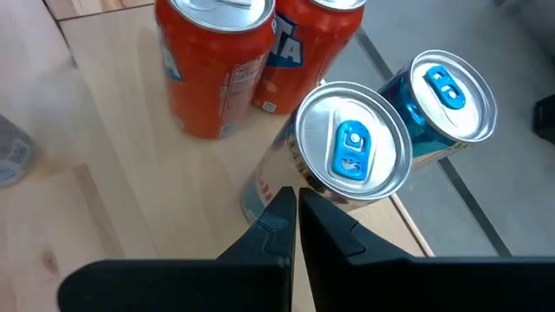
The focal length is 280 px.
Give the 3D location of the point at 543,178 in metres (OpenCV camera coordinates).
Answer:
(1.539, 0.147, 1.600)

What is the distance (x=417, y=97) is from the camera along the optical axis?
131mm

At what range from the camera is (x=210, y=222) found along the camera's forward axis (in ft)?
0.704

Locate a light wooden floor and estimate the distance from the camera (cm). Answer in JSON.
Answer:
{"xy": [121, 148], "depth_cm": 21.7}

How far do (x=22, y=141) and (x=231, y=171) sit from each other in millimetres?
163

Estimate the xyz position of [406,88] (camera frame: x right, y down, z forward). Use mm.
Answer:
(63, -31, 135)

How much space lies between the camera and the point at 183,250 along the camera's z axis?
204mm

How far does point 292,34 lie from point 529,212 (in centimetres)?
191.9

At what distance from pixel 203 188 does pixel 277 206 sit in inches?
5.85

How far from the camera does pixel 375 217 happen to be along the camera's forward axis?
9.91 inches

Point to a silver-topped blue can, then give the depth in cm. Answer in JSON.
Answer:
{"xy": [352, 152], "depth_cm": 10.9}

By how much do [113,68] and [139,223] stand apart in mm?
134

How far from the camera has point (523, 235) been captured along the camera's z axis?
141.9 centimetres

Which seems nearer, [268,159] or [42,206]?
[268,159]

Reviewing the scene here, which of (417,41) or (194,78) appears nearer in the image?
(194,78)

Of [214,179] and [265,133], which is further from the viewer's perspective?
[265,133]

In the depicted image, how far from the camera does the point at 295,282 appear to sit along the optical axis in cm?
21.5

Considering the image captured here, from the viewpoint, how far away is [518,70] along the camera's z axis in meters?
1.894

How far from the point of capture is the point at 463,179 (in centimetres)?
144.5
